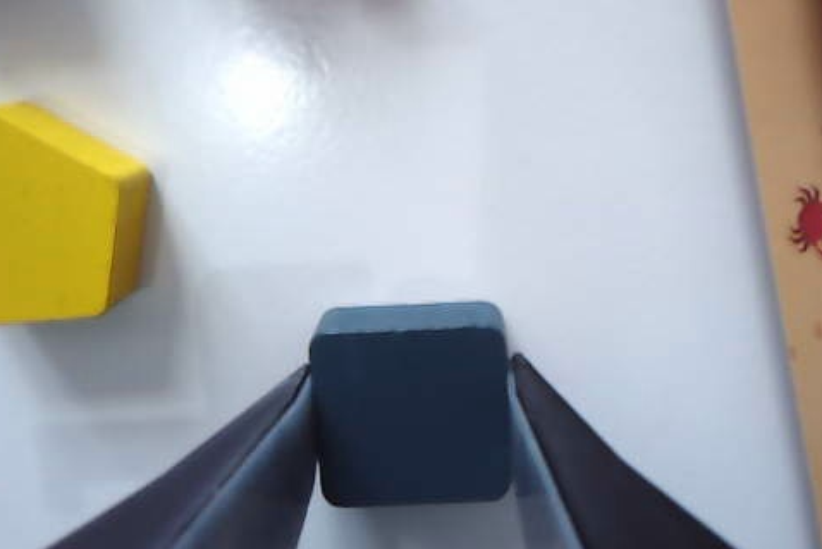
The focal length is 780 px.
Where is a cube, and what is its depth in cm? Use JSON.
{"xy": [411, 403], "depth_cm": 11.0}
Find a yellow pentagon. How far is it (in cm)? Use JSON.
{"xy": [24, 214], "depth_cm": 11.2}
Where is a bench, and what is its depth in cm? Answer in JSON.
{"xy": [466, 92], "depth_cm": 11.6}
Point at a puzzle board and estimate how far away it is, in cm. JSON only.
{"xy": [767, 178], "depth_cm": 11.8}
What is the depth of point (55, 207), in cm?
11.1
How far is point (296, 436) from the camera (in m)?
0.100
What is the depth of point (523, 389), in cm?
10.4
